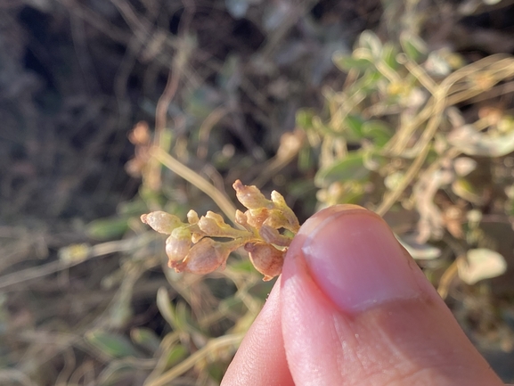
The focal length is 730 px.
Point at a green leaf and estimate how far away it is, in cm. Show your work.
Location: (111, 344)
Endpoints: (85, 334), (141, 355)
Span in pixels = sqrt((141 - 85)^2 + (355 - 334)^2) = 60 px
Physical span ≈ 1.6 cm
Distance = focal length * physical span / span in pixels = 730 * 1.6 / 60 = 19.5 cm
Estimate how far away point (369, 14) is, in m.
0.24
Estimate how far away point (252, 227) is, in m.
0.12
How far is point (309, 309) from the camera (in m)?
0.12
